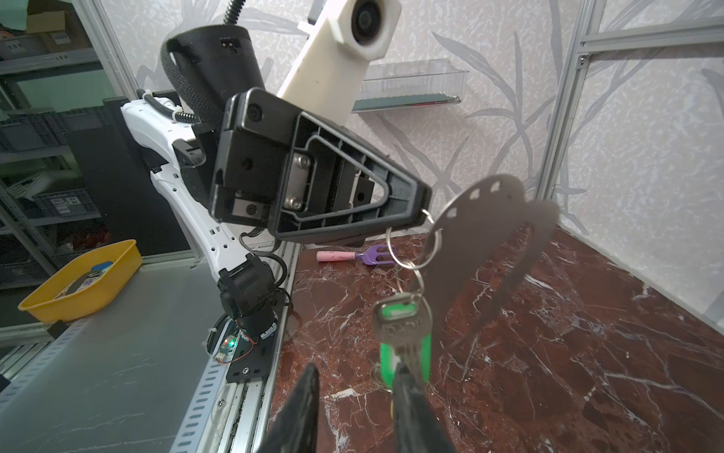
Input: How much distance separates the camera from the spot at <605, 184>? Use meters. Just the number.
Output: 0.585
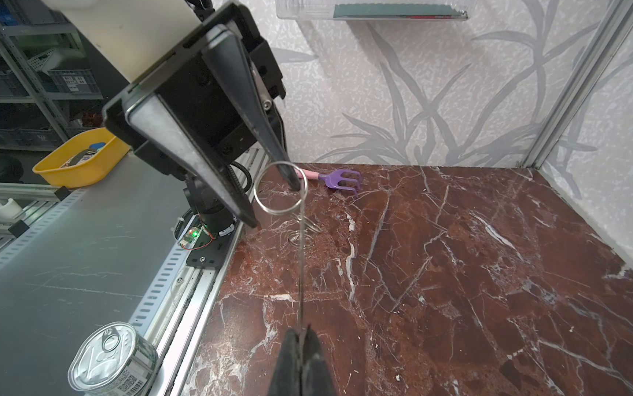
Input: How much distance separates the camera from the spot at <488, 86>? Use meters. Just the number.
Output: 0.630
